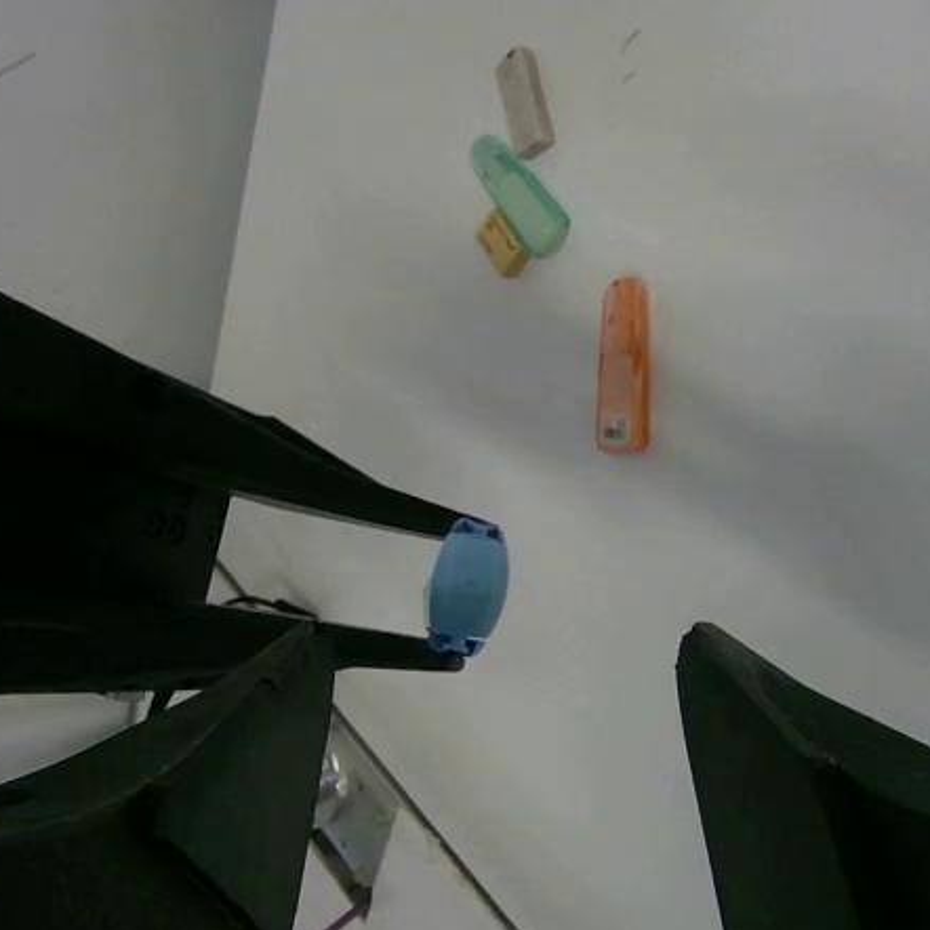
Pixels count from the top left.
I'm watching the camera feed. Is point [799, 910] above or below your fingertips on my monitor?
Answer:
Point [799, 910] appears below the fingertips in the photo.
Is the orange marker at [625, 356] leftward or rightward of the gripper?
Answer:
My answer: right.
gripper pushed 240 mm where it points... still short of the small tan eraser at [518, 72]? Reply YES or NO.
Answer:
YES
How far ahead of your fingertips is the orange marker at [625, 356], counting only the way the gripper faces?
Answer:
0.237 m along the approach axis.
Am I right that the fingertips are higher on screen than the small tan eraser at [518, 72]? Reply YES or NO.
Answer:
NO.
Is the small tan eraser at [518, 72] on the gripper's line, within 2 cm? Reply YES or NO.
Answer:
NO
